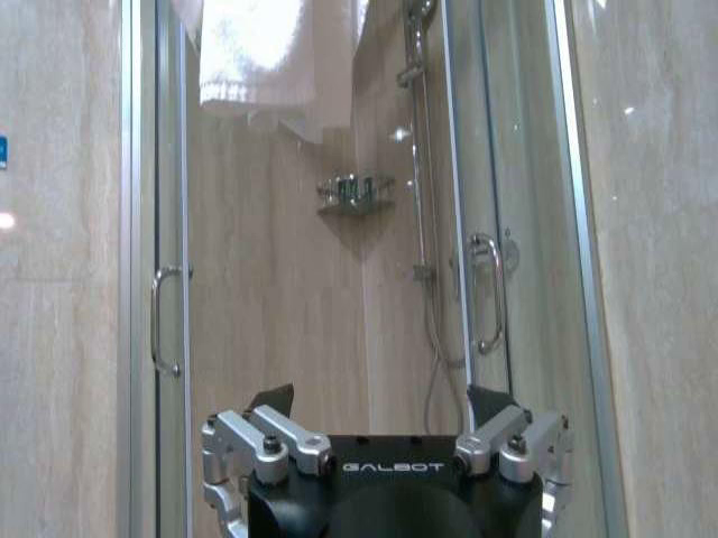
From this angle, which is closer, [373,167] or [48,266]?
[48,266]

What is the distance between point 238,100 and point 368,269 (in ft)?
2.854

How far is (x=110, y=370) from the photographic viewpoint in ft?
2.717

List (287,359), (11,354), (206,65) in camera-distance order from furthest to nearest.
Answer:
(287,359), (11,354), (206,65)

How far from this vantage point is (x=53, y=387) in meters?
0.783

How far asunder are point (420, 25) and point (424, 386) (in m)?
0.827

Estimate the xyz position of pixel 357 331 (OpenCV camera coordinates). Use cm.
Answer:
(-2.5, 14.5, 126.6)

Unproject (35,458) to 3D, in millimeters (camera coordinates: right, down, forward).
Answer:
(-691, 289, 761)

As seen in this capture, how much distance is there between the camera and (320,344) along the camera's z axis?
119.1 centimetres

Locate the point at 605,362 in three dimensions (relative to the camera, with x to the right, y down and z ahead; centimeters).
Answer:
(41.7, 11.4, 63.2)

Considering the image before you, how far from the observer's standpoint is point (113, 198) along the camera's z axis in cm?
86.5

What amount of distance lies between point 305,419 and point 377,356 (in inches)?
11.31

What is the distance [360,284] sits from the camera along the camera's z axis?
4.247ft

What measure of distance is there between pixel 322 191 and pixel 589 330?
854 millimetres

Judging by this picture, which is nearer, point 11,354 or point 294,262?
point 11,354

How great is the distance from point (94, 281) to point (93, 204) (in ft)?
0.448

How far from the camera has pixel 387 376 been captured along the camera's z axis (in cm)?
121.4

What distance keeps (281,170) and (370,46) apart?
472mm

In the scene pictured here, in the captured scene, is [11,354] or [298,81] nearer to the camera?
[298,81]

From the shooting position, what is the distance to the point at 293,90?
467mm

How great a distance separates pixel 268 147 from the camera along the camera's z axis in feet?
3.791

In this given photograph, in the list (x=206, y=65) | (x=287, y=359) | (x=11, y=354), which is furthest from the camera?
(x=287, y=359)

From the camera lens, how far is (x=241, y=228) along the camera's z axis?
3.581ft
